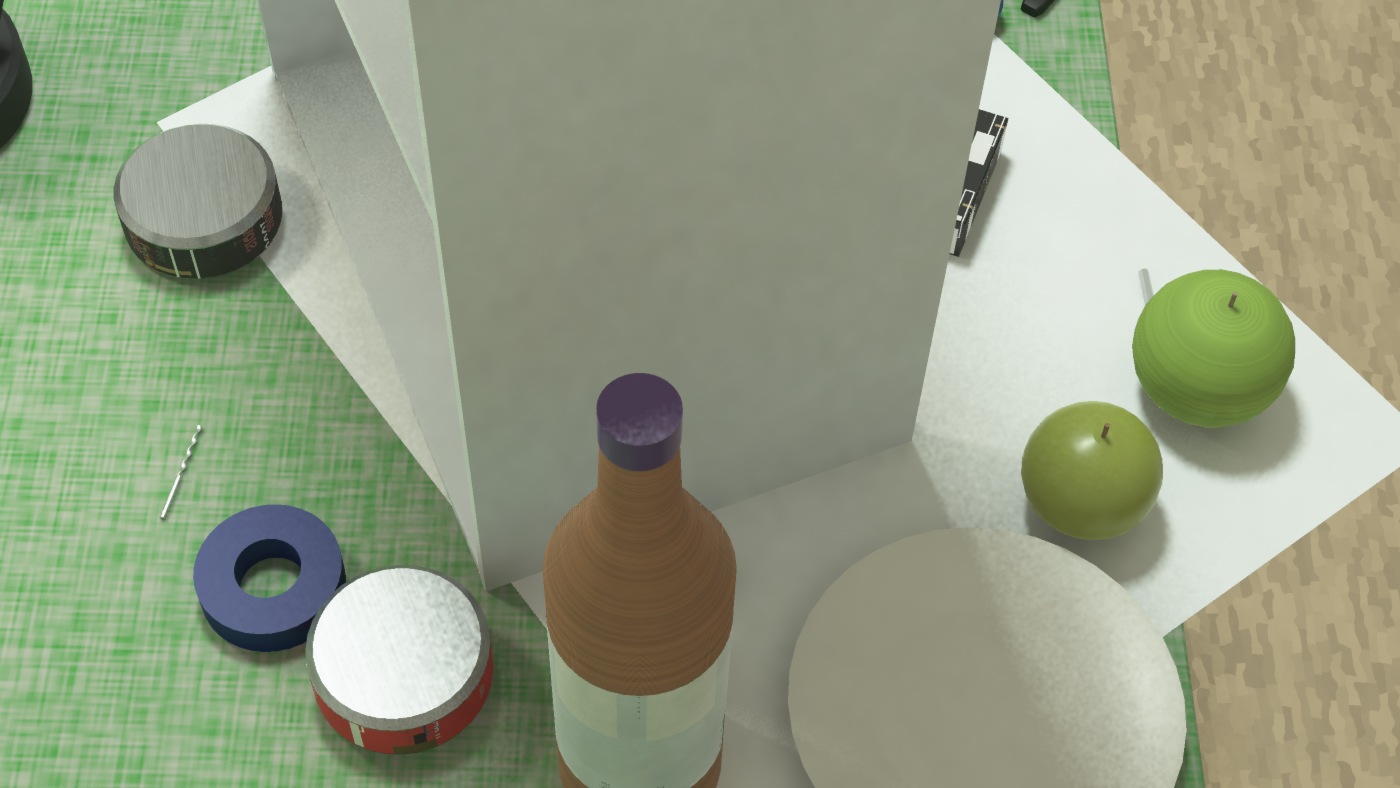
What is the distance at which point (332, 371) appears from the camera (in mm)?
1100

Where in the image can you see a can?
(198,201)

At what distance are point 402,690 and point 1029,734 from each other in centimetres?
29.2

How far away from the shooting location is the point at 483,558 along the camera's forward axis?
100.4 cm

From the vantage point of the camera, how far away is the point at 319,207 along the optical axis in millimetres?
1158

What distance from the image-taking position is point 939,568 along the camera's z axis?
1030 mm

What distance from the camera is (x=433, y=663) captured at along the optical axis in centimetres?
97.1

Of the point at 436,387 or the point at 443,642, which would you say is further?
the point at 436,387

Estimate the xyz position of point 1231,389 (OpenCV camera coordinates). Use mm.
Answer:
(261, -2, 1041)

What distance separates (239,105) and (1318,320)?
4.561 ft

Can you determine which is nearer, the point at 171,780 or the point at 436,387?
the point at 171,780

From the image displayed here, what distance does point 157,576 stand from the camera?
1032 mm

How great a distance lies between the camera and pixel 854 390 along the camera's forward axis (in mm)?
1017

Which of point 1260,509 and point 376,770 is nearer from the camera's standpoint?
point 376,770

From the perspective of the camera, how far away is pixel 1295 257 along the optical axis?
228.5 cm

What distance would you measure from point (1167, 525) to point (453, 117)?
480 mm

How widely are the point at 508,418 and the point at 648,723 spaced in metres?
0.148

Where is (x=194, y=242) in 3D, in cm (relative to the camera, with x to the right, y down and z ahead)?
(-26.3, -7.9, 110.1)
